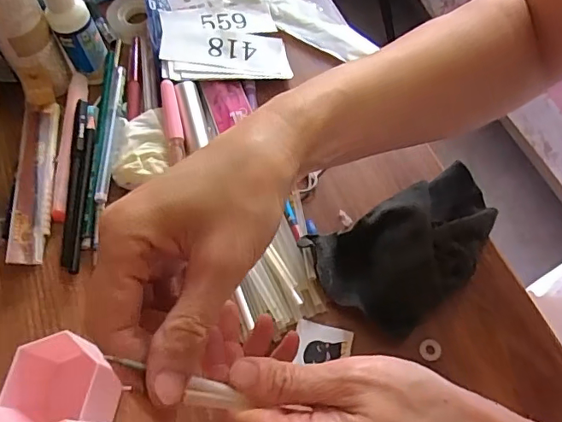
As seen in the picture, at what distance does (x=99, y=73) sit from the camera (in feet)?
1.501

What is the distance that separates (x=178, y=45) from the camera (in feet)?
1.446

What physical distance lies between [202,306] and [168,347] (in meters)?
0.020

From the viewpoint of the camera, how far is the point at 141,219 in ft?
0.634

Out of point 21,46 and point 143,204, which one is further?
point 21,46

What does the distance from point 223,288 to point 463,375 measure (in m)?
0.216

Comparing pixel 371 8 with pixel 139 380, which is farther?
pixel 371 8

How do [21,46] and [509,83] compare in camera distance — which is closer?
[509,83]

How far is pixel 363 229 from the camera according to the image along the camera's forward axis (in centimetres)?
35.9

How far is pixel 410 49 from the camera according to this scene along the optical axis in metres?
0.281

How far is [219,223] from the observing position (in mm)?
199

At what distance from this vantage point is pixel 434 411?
22.4 centimetres

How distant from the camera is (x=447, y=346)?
0.340m

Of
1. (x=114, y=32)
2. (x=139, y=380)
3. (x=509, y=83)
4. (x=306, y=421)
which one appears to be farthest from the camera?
(x=114, y=32)

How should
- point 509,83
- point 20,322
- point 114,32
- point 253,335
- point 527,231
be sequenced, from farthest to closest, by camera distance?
point 527,231 > point 114,32 > point 20,322 > point 509,83 > point 253,335

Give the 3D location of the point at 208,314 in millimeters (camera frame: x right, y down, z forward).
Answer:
(-28, 41, 193)

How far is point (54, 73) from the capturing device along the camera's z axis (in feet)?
1.444

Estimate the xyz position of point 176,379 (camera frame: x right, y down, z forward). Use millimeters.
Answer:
(-40, 65, 189)

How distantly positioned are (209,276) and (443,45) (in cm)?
19.9

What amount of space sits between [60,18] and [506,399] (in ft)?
1.445

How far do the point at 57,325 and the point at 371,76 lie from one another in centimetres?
28.6

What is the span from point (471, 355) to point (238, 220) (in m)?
0.222

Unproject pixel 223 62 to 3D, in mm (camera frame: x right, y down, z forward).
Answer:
(-52, -133, 440)
